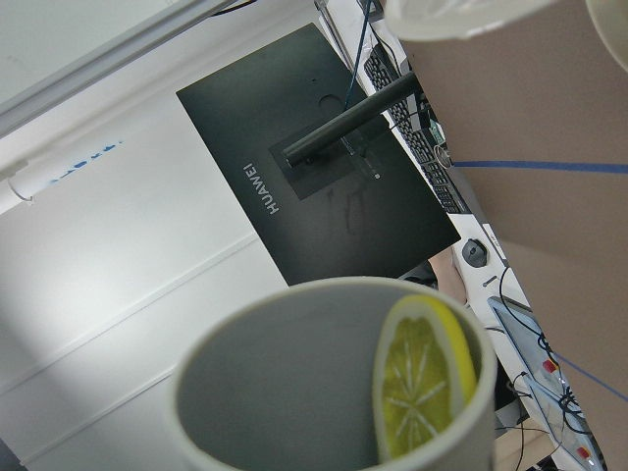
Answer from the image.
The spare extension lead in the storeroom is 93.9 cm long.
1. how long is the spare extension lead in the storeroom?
The spare extension lead is 93.9 cm long.
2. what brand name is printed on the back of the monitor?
HUAWEI
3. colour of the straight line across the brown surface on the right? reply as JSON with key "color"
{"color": "blue"}
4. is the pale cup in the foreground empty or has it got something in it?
something in it
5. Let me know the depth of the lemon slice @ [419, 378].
approx. 0.15 m
